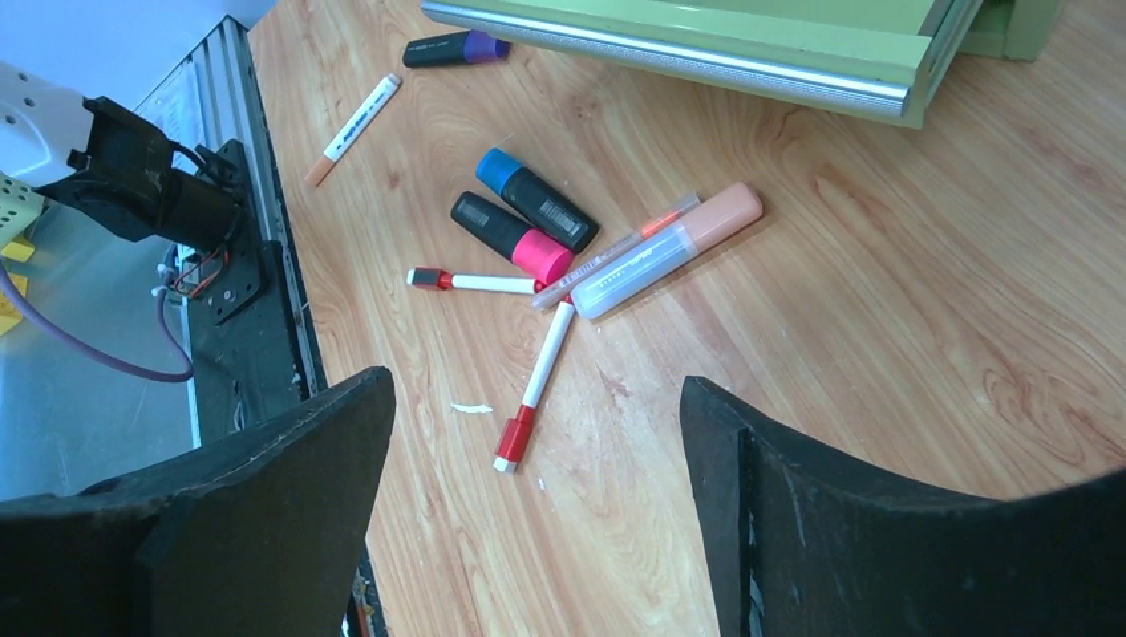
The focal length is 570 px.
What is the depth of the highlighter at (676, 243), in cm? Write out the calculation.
True size ~ 11.6 cm
Endpoints: (575, 306), (755, 195)
Size in the image = sqrt((755 - 575)**2 + (306 - 195)**2) = 211 px
Depth = focal length * true size / size in the image = 570 * 11.6 / 211 = 31.3 cm
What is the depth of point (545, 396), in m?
0.347
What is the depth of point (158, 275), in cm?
59.3
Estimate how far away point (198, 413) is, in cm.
49.5
